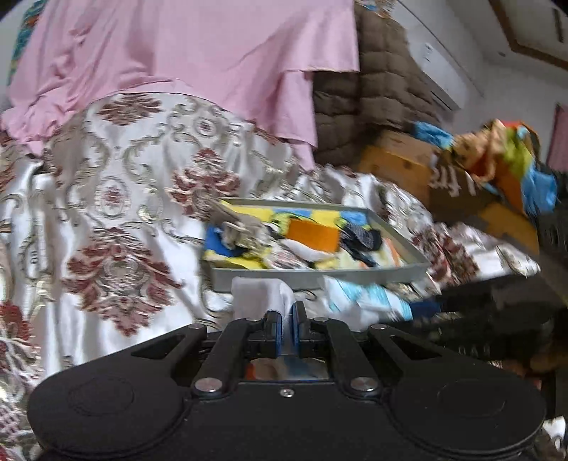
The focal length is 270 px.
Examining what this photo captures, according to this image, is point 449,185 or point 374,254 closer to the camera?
point 374,254

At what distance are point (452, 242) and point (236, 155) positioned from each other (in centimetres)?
50.5

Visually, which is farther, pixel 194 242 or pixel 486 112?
pixel 486 112

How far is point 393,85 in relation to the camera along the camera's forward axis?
65.9 centimetres

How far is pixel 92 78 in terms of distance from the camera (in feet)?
1.900

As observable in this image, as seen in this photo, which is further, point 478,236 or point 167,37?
point 167,37

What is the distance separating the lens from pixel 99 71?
58.7 centimetres

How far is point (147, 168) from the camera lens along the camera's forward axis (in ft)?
1.454

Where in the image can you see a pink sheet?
(170,53)

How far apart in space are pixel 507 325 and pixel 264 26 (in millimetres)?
1187

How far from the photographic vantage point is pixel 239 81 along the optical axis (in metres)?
0.880

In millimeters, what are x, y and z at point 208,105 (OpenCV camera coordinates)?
(-215, -378, 631)

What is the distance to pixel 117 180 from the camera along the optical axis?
39.2 centimetres

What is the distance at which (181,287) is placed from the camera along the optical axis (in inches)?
12.40

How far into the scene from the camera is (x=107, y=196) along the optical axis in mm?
372

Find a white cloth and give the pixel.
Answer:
(261, 296)

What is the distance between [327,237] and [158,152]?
372 millimetres

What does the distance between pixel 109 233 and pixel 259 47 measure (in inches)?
37.61

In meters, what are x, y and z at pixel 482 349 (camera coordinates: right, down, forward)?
(0.111, 0.060, 0.113)
